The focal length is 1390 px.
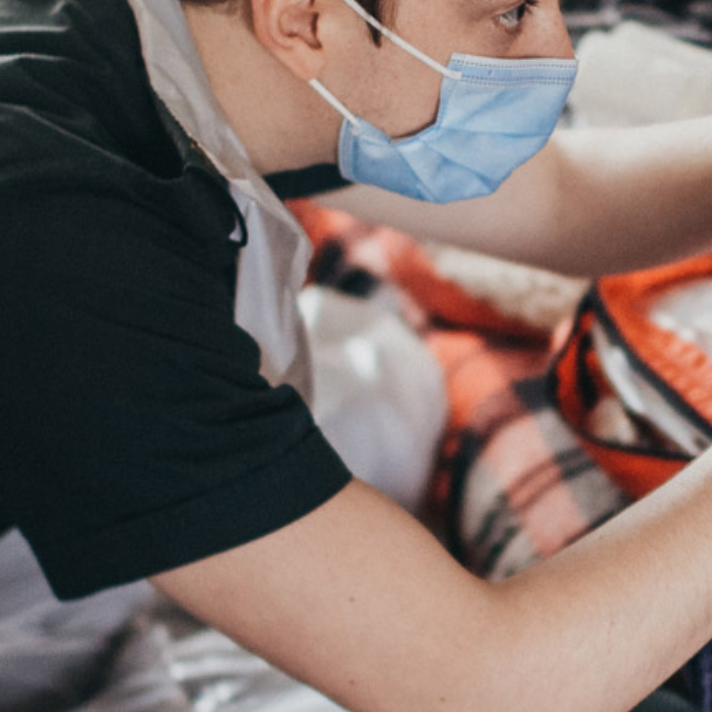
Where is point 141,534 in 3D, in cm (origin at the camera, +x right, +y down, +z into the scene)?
(-13, 11, 87)

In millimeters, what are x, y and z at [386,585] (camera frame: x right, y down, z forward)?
(20, 148, 894)

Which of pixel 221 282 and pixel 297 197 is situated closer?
pixel 221 282

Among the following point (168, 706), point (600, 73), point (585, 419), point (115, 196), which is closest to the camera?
point (115, 196)

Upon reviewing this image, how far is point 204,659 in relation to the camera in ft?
4.25

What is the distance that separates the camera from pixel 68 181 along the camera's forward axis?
94 cm

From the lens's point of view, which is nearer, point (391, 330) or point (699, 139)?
point (699, 139)

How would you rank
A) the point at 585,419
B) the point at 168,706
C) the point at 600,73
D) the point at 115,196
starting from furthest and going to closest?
1. the point at 600,73
2. the point at 585,419
3. the point at 168,706
4. the point at 115,196

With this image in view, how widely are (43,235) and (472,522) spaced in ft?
2.50

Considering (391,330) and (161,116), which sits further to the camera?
(391,330)

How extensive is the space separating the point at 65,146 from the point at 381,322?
81 cm

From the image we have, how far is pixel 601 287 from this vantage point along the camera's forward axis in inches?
59.3

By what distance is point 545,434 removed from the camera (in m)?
1.56

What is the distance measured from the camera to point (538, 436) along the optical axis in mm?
1566

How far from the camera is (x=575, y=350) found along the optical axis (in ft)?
5.08

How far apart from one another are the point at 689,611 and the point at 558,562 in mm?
95

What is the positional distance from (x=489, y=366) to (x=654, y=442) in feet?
1.14

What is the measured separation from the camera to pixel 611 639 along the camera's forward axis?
0.91 metres

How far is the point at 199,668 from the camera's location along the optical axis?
1.28 metres

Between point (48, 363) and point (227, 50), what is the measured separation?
13.4 inches

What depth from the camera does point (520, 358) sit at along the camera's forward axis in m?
1.74

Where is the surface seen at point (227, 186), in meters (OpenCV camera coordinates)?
(-0.10, -0.13, 1.11)

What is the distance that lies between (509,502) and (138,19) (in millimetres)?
668
